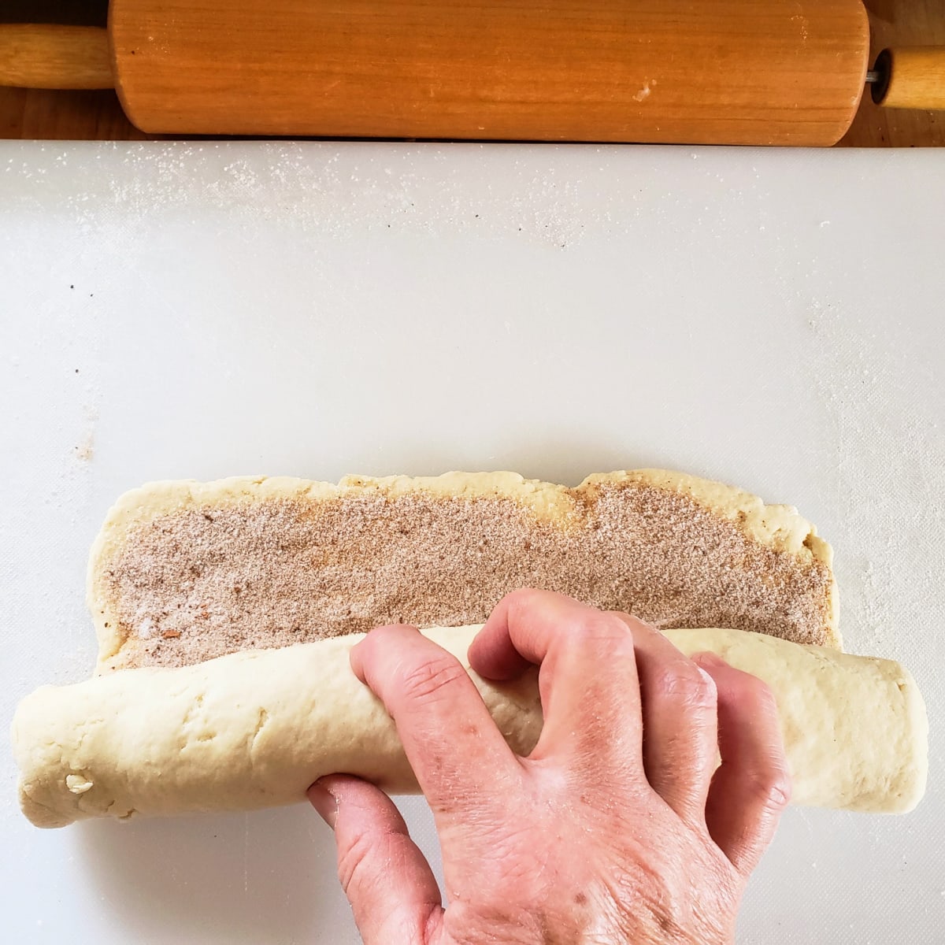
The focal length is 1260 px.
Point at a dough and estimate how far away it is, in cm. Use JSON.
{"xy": [350, 732], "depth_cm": 40.1}
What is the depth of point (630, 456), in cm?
50.1
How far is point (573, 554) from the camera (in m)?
0.46
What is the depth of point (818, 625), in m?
0.46
